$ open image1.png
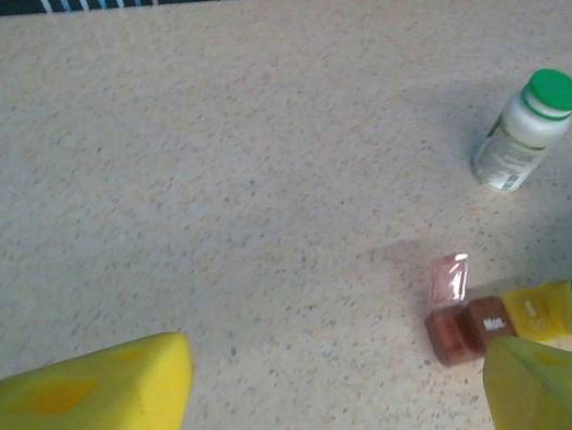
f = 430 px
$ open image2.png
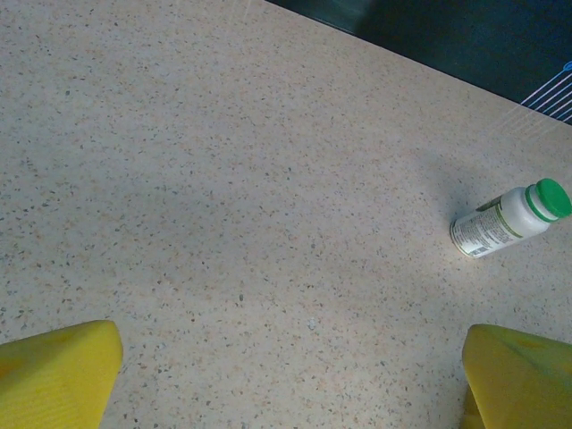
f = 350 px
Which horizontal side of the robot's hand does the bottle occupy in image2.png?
right
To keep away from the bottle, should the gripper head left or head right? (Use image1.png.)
left
